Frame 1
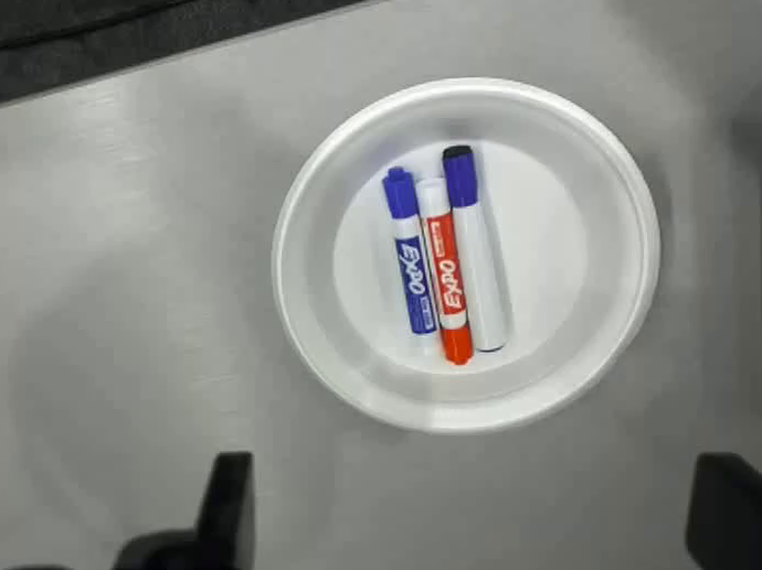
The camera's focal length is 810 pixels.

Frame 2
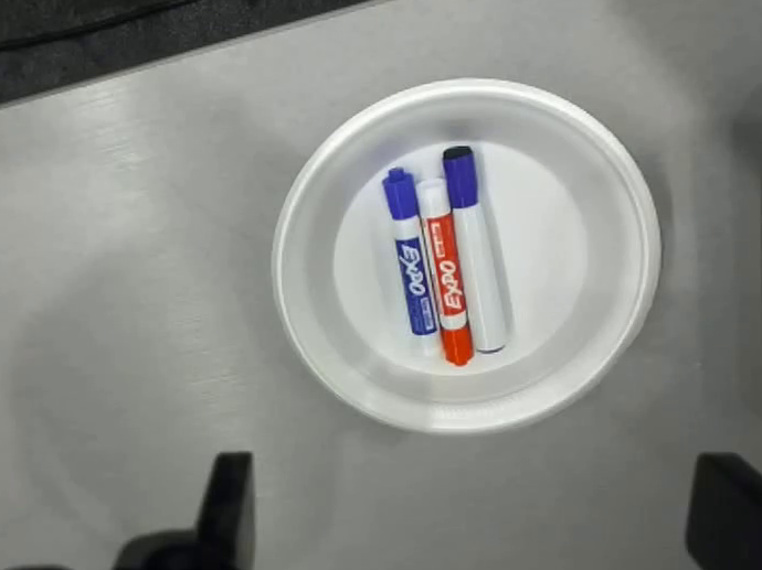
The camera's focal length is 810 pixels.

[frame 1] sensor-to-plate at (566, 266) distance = 49.2 cm
